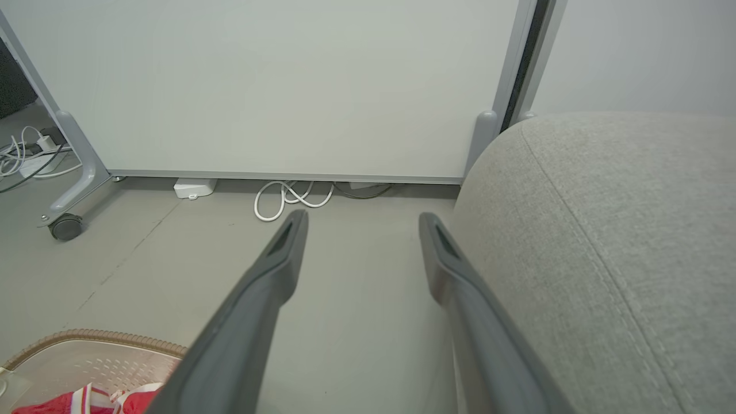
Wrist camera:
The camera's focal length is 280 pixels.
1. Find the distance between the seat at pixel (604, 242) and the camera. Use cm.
Around 15.8 cm.
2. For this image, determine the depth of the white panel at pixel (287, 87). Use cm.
Around 55.1 cm.
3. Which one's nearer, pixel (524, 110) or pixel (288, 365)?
Pixel (288, 365).
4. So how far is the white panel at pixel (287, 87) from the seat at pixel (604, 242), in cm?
Around 55.1 cm.
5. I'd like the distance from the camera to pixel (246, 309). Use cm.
Around 6.8 cm.
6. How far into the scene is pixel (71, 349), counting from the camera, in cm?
Around 30.8 cm.
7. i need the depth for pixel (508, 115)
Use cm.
Around 56.7 cm.
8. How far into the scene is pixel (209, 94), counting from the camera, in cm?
Around 57.3 cm.
